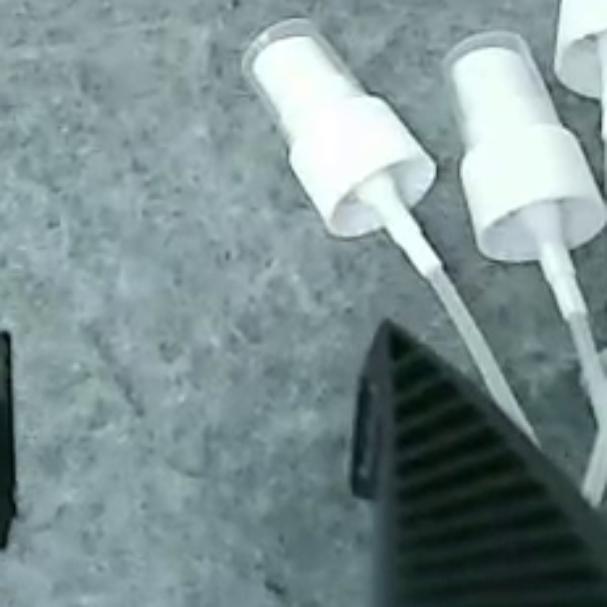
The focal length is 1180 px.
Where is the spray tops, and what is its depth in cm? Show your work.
Location: (537, 169)
Edge pixels: (462, 163), (577, 137)
Span in pixels = √((577 - 462)² + (163 - 137)²) = 118 px
Actual span ≈ 1.9 cm
Distance from the camera = focal length × actual span / span in pixels = 1180 × 1.9 / 118 = 19.0 cm
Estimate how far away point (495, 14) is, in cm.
22.3
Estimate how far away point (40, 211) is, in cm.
22.0
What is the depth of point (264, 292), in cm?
20.8
